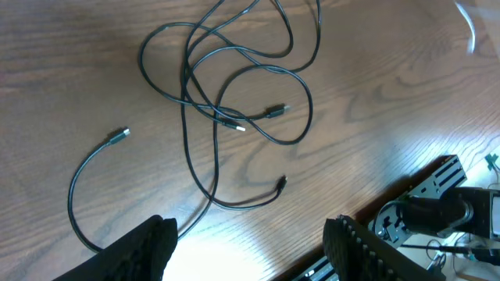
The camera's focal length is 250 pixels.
[INFO] the small plug @ [276, 110] side-to-side offset from the gripper axis: 0.041m right
[INFO] remaining stroke from fingertips to the small plug @ [276, 110]: 0.328m
